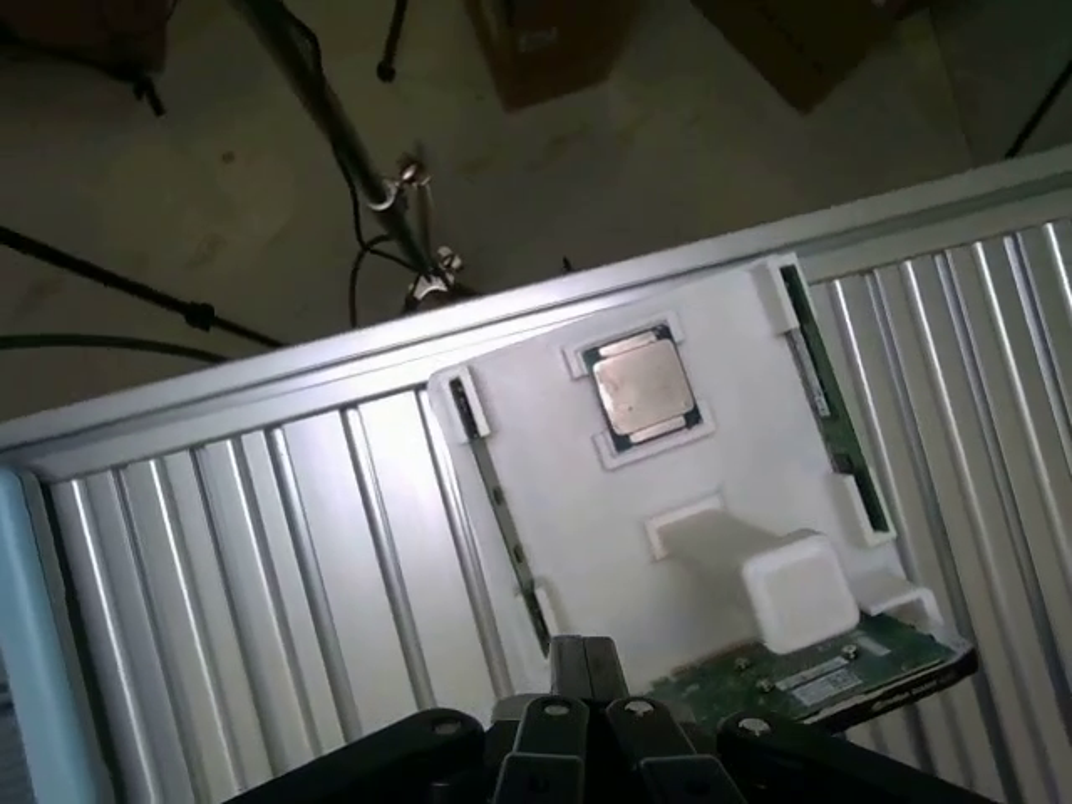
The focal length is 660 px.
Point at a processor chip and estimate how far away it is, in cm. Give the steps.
Location: (639, 372)
Edges: (626, 338), (658, 435)
Size in pixels = sqrt((658 - 626)^2 + (435 - 338)^2) = 102 px
True size: about 5.0 cm
Depth = focal length * true size / size in pixels = 660 * 5.0 / 102 = 32.4 cm
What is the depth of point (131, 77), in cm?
119.3
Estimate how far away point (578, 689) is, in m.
0.123
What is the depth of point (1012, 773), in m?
0.335
